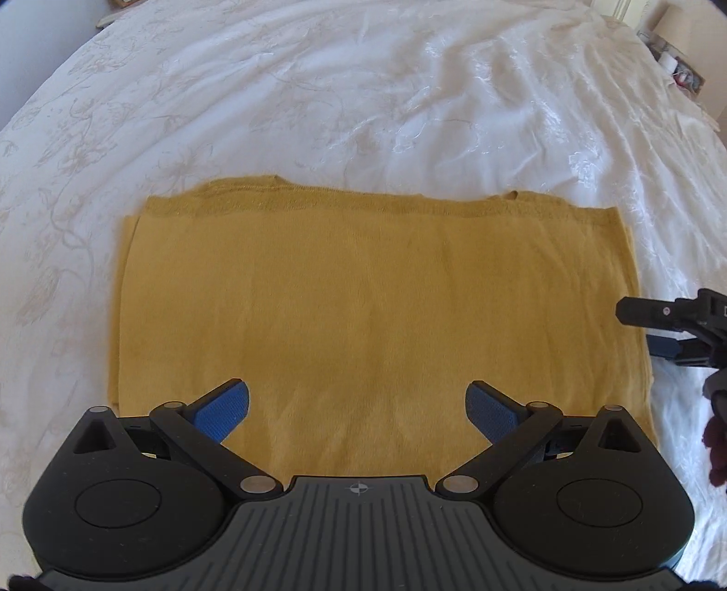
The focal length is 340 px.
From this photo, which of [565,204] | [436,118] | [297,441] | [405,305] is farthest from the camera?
[436,118]

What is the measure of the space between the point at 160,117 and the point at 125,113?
0.062 meters

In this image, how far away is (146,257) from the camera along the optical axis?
0.661 feet

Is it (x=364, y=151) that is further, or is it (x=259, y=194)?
(x=364, y=151)

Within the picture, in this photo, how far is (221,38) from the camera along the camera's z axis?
34.6 cm

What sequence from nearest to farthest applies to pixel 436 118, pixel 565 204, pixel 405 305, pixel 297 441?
pixel 297 441, pixel 405 305, pixel 565 204, pixel 436 118

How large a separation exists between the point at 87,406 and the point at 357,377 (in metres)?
0.183

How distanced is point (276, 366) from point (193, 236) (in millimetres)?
110

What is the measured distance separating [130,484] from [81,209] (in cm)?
29.2

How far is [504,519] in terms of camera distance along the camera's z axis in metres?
0.045

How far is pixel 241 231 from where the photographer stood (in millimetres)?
214

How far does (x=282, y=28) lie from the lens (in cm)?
36.6

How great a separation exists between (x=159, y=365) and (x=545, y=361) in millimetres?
241

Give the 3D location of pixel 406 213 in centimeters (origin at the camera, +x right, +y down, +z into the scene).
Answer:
(3.0, -5.7, 23.0)

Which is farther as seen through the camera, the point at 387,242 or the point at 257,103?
the point at 257,103

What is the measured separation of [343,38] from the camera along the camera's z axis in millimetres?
360

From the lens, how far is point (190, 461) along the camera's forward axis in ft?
0.210

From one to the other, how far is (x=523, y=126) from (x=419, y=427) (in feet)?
1.038

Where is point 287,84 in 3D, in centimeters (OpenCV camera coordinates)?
(-7.9, -22.1, 29.9)

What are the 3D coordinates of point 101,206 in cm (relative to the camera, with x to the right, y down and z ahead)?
(-22.6, -7.9, 22.1)

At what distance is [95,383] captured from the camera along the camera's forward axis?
16.7 cm

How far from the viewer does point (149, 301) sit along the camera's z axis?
19.0 cm

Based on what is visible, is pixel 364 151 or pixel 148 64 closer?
pixel 364 151
